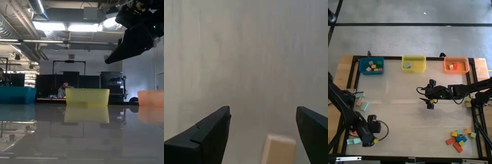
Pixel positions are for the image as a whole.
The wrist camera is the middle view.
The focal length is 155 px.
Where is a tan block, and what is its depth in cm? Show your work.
Position in the image: (278, 153)
Edge pixels: (263, 152), (294, 157)
Apparent span = √((294 - 263)² + (157 - 152)²) = 31 px
Actual span ≈ 3.2 cm
Distance = focal length · actual span / apparent span = 155 · 3.2 / 31 = 16.0 cm
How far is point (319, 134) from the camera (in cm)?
7.5
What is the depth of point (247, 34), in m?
0.165
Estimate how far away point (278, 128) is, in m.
0.168
